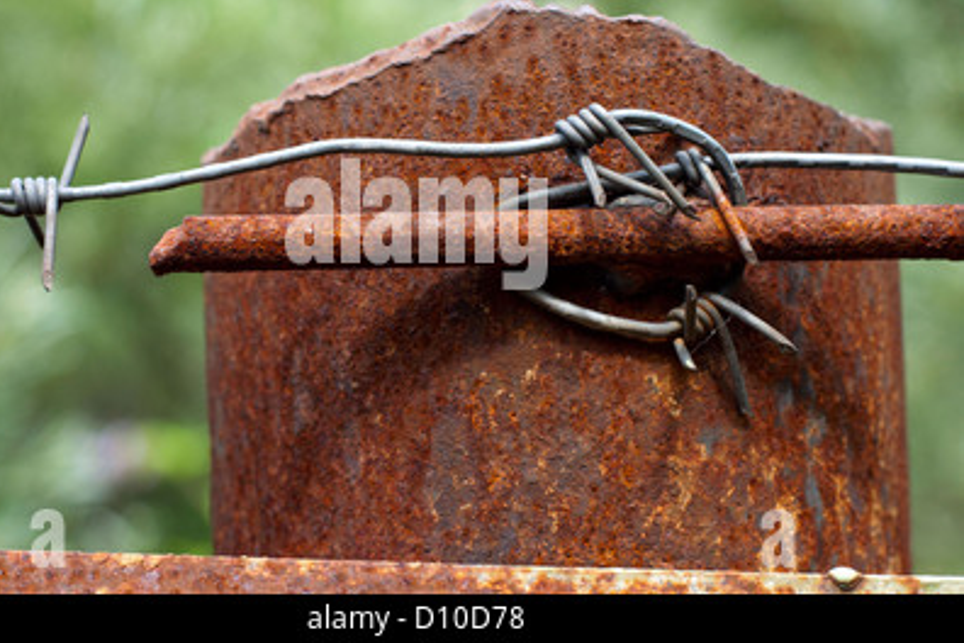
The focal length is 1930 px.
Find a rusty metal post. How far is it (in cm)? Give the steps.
Location: (527, 381)
Endpoints: (205, 298), (901, 381)
Size in the image = √((901 - 205)² + (381 - 298)²) = 701 px
Real size ≈ 10.8 cm
Depth = focal length · real size / size in the image = 1930 · 10.8 / 701 = 29.7 cm
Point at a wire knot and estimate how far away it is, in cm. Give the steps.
Location: (35, 200)
Endpoints: (23, 215), (88, 118)
Size in the image = √((88 - 23)² + (215 - 118)²) = 117 px
Real size ≈ 1.8 cm
Depth = focal length · real size / size in the image = 1930 · 1.8 / 117 = 29.7 cm
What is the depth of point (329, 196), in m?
0.301
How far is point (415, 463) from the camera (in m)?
0.292
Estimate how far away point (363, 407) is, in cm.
29.6
